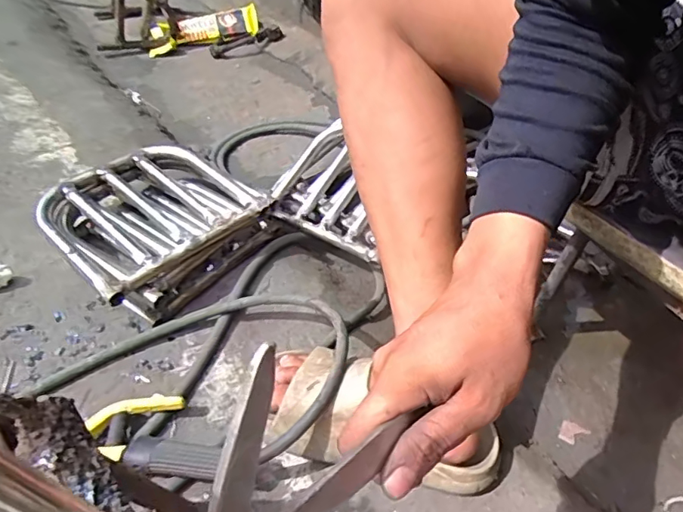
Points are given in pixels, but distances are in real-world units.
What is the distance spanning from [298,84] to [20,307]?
85.8 cm

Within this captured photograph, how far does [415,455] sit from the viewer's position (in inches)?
10.18

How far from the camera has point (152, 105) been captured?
1.217m

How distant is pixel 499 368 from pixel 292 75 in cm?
121.2

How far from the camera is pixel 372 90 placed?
18.84 inches

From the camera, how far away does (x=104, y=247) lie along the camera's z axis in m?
0.810

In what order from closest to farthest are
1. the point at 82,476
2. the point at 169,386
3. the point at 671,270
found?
the point at 82,476 → the point at 671,270 → the point at 169,386

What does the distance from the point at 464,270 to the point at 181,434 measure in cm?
42.7

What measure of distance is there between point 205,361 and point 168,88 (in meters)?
0.873

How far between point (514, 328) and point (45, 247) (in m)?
0.747

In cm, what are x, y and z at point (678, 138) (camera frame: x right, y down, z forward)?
(28.9, -10.1, 41.4)

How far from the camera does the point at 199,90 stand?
1.275 meters

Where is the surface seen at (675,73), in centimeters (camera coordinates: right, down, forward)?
(27.9, -15.2, 40.3)

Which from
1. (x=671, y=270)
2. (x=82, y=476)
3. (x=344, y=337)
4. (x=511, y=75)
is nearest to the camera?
(x=82, y=476)

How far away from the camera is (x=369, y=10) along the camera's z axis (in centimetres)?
46.1

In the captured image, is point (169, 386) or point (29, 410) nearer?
point (29, 410)

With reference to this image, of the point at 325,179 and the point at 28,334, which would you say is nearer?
the point at 28,334

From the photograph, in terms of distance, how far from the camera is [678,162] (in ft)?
1.390

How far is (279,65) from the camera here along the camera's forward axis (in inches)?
53.56

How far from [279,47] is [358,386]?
1.123 m

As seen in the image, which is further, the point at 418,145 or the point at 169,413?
the point at 169,413

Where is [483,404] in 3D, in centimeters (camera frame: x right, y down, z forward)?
(7.5, 7.8, 26.4)

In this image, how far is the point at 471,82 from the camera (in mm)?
484
